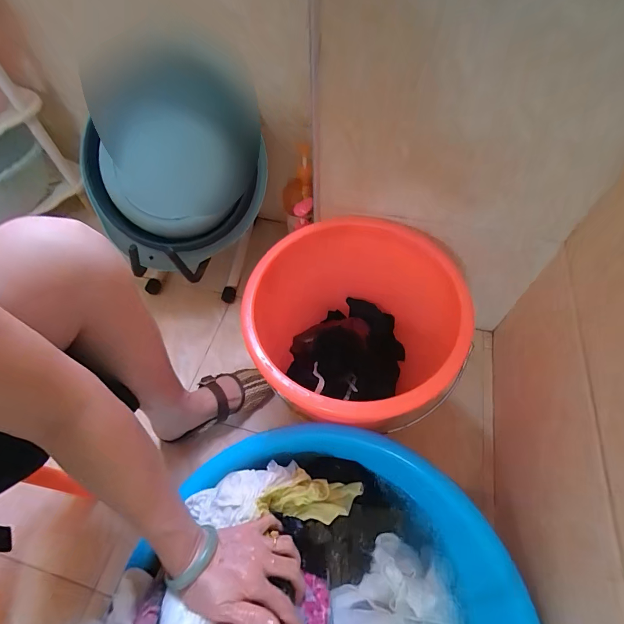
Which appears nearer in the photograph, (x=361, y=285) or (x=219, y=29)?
(x=361, y=285)

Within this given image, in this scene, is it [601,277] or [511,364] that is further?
[511,364]

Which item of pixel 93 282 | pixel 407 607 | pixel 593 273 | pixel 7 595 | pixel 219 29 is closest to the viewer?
pixel 93 282

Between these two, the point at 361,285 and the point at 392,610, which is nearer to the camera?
the point at 392,610

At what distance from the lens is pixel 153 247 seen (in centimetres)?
72.5

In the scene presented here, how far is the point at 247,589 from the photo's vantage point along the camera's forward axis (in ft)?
1.212

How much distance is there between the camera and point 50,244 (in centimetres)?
32.9

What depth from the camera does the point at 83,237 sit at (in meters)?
0.341

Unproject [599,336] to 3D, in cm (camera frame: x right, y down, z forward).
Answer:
(37.1, 3.2, 45.0)

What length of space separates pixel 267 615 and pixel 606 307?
21.19 inches

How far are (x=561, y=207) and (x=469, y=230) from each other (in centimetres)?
12.8

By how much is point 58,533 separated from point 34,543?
0.036 m

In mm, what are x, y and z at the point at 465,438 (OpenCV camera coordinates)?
(293, 241, 666)

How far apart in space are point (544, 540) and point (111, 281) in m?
0.616

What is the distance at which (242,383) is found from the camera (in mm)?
695

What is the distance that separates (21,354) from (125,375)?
7.07 inches

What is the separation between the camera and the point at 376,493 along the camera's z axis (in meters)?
0.536

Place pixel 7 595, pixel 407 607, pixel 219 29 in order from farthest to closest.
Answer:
pixel 219 29
pixel 7 595
pixel 407 607

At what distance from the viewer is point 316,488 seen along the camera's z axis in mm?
483

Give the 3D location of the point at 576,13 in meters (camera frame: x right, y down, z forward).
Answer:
(0.285, -0.321, 0.375)

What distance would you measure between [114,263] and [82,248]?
29 mm

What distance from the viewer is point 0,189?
84.6 centimetres

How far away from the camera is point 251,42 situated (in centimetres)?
66.2
